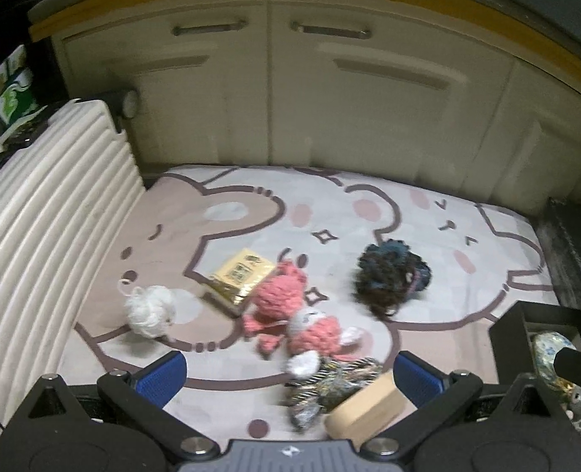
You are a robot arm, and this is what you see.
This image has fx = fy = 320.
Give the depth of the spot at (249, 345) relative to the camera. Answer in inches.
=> I'd say 12.9 in.
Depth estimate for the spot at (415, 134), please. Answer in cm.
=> 46.4 cm, roughly.
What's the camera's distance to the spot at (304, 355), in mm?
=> 281 mm.
